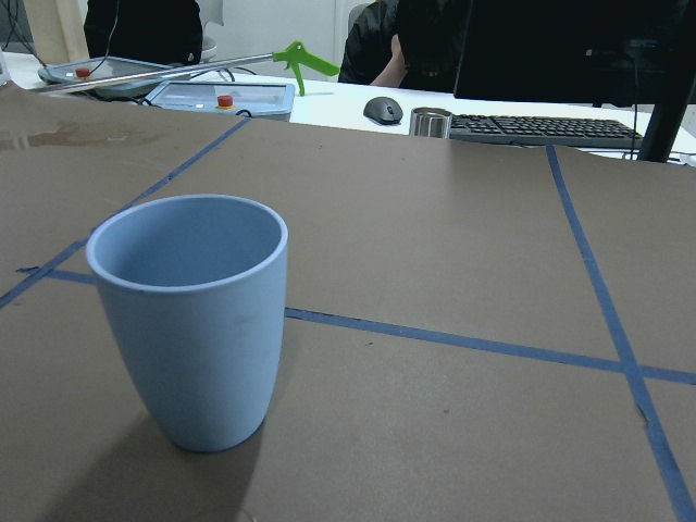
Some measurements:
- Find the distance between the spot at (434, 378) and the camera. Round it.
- 29 centimeters
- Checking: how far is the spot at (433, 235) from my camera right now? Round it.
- 44 centimeters
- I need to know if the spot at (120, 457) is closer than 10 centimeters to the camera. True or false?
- false
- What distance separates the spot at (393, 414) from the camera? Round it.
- 27 centimeters
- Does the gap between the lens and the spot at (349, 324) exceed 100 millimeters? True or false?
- true
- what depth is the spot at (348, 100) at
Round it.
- 119 centimeters
